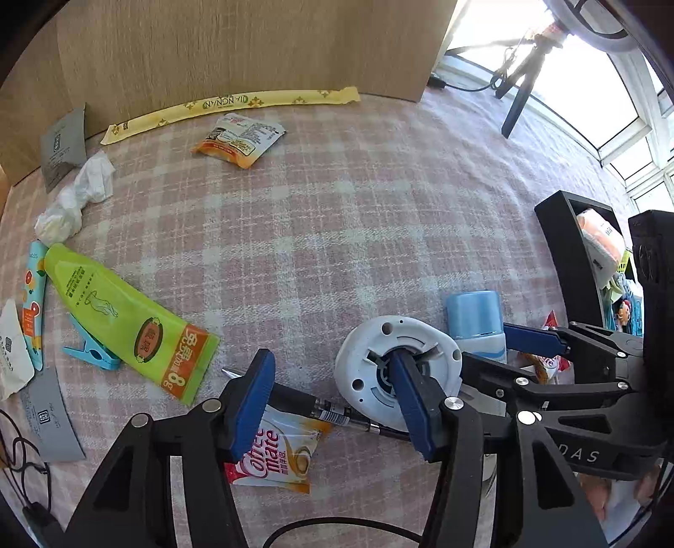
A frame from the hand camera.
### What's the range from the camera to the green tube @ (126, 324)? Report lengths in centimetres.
11.5 centimetres

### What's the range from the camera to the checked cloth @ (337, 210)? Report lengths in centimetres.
17.1 centimetres

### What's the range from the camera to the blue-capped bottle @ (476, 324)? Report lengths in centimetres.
14.3 centimetres

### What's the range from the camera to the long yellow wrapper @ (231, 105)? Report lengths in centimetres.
17.4 centimetres

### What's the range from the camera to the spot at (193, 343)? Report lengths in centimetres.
12.8 centimetres

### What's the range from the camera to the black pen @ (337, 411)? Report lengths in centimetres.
12.9 centimetres

